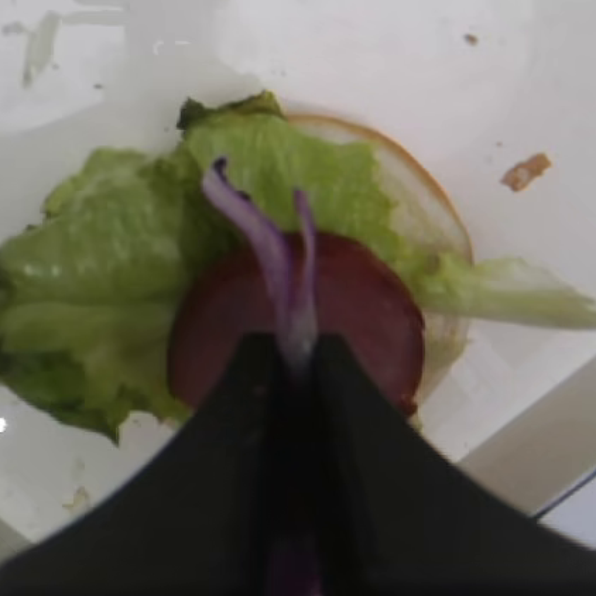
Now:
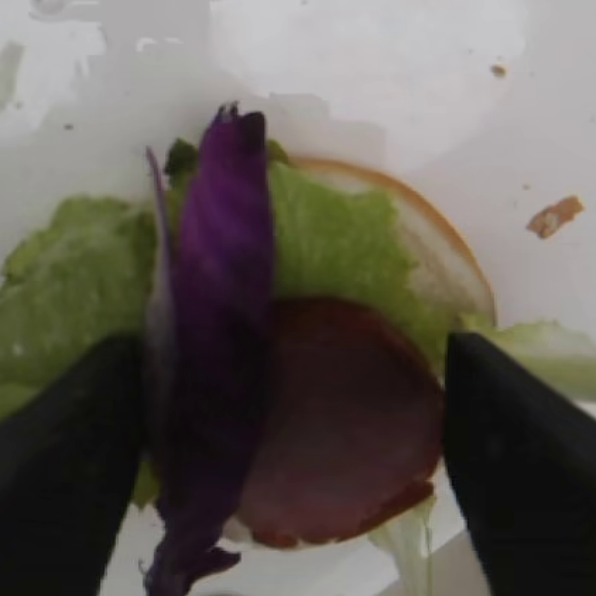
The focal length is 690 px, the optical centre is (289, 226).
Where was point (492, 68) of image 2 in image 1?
[465, 37]
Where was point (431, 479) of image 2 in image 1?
[414, 399]
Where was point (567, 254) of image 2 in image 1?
[538, 208]
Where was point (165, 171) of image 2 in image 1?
[179, 126]
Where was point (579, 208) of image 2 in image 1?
[547, 164]
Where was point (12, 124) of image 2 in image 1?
[48, 84]
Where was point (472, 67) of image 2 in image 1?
[448, 37]
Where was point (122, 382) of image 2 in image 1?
on the gripper
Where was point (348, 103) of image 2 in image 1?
[340, 69]
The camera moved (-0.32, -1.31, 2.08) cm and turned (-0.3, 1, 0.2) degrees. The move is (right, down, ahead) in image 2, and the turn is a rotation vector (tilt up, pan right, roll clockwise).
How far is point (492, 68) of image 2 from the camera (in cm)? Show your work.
Same point in image 1: (465, 37)
Lens distortion: small
With the camera's turn undone = (465, 37) rotated by (0.3, -1, -0.2) degrees = (452, 33)
Disparity in x = 452 - 492 = -40 px
Pixels from centre = 452 - 289 = 163 px
Depth = (focal length * move right - pixels from centre * move ahead) / disparity = (690 * (-0.32) - 163 * 2.08) / (-40) = (-220.8 - 339.04) / (-40) = -559.84 / (-40) = 14.0 cm
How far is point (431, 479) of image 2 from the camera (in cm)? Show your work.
Same point in image 1: (414, 399)
Lens distortion: small
With the camera's turn undone = (414, 399) rotated by (0.3, -1, -0.2) degrees = (402, 394)
Disparity in y = 394 - 479 = -85 px
Pixels from centre = 394 - 226 = 168 px
Depth = (focal length * move down - pixels from centre * move ahead) / disparity = (690 * (-1.31) - 168 * 2.08) / (-85) = (-903.9 - 349.44) / (-85) = -1253.34 / (-85) = 14.7 cm
